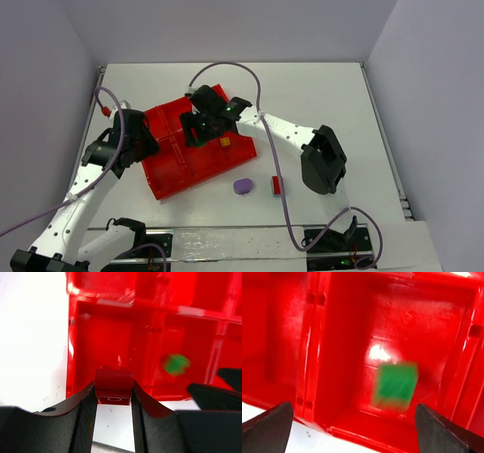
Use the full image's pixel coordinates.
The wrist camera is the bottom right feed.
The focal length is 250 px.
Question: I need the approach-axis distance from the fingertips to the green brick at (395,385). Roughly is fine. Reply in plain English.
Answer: To be level with the green brick at (395,385), the gripper must still advance 2 inches.

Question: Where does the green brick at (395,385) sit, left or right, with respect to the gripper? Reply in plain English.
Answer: Relative to the end effector, the green brick at (395,385) falls on the right.

